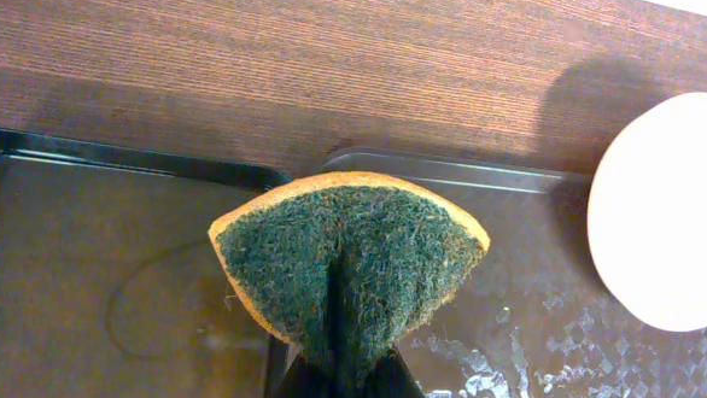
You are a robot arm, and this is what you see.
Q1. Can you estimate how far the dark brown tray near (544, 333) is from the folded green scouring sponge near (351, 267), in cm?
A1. approximately 28.4 cm

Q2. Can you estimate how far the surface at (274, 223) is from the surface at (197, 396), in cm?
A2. approximately 20.9 cm

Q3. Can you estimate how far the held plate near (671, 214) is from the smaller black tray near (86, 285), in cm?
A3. approximately 44.5 cm

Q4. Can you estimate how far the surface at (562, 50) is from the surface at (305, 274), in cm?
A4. approximately 35.5 cm

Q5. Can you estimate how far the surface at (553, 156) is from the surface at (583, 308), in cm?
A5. approximately 12.5 cm

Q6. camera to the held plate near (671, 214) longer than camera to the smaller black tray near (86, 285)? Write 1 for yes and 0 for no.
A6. 1

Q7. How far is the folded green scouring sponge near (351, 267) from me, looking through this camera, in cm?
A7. approximately 7.8 cm

